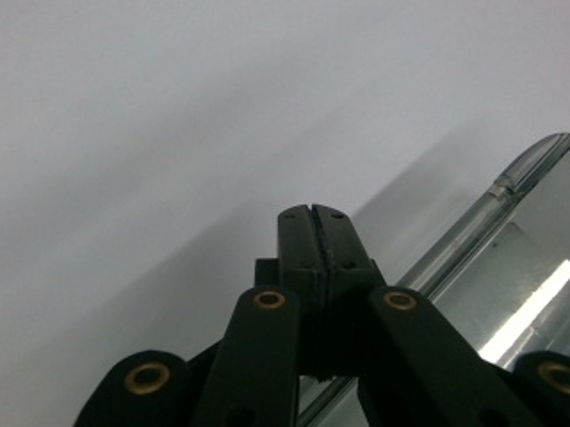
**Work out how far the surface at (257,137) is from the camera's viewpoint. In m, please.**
0.155 m

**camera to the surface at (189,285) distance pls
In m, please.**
0.136 m

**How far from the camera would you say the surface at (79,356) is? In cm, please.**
12.6 cm

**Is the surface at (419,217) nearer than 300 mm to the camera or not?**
yes

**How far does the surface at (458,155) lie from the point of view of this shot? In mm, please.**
160 mm

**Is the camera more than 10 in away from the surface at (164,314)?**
no

